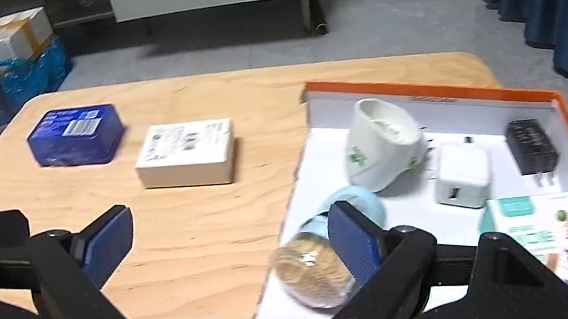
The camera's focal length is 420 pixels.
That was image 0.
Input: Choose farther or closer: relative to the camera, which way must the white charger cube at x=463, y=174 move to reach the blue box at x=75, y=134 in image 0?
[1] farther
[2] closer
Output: 1
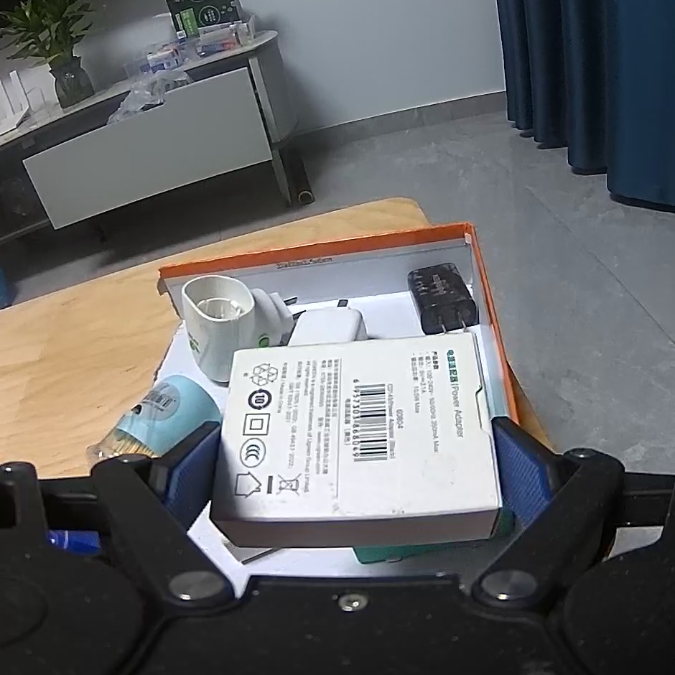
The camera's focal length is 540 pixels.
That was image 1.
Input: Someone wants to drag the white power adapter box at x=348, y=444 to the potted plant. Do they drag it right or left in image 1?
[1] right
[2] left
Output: 2
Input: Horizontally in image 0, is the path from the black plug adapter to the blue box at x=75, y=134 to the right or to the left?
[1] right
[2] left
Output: 2
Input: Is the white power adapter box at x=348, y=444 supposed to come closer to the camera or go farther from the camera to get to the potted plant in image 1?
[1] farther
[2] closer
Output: 1
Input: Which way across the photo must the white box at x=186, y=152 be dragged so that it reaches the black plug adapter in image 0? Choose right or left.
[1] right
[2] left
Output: 1
